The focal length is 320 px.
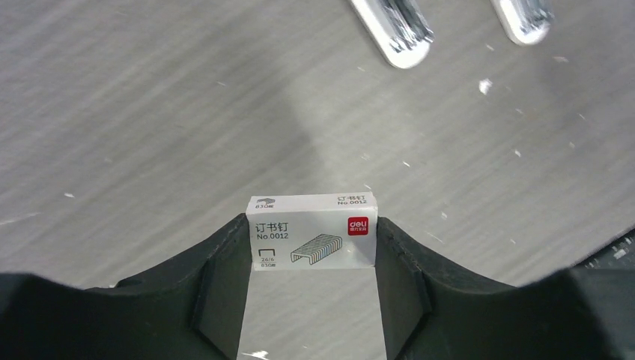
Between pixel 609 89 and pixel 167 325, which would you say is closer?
pixel 167 325

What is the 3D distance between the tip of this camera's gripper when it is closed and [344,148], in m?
0.102

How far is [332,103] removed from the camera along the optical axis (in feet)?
0.754

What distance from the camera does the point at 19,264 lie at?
0.734 feet

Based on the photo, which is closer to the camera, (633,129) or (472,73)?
(472,73)

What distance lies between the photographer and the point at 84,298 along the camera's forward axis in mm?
43

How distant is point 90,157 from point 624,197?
43.6 centimetres

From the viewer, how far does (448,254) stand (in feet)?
0.902

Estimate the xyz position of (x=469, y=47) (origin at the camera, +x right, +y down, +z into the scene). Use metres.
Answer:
(0.112, -0.098, 0.235)

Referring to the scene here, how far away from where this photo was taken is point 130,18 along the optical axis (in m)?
0.199

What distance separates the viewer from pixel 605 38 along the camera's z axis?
24.9cm

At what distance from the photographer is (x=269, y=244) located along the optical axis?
0.136m

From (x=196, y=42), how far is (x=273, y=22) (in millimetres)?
52

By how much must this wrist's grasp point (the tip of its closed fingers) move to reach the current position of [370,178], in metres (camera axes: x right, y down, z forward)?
(0.043, -0.021, 0.098)

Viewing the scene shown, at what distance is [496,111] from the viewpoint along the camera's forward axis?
0.250m

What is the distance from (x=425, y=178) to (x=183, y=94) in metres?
0.187

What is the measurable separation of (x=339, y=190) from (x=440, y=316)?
0.601ft

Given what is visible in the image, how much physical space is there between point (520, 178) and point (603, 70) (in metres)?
0.105

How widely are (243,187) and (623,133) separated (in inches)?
12.57

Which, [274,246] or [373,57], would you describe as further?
[373,57]

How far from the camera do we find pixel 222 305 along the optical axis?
96 mm

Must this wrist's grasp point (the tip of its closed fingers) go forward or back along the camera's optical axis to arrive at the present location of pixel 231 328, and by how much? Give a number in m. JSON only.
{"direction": "back", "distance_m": 0.042}

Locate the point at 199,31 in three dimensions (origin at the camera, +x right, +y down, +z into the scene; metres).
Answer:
(-0.076, -0.096, 0.206)

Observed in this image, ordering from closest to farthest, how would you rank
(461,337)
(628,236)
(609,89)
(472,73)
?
(461,337) → (472,73) → (609,89) → (628,236)

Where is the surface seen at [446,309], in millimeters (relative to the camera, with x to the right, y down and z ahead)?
(25, 24, 62)

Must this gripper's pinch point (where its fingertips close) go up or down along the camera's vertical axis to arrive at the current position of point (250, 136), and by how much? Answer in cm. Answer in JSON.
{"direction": "up", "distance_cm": 5.0}

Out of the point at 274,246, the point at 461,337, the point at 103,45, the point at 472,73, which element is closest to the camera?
the point at 461,337
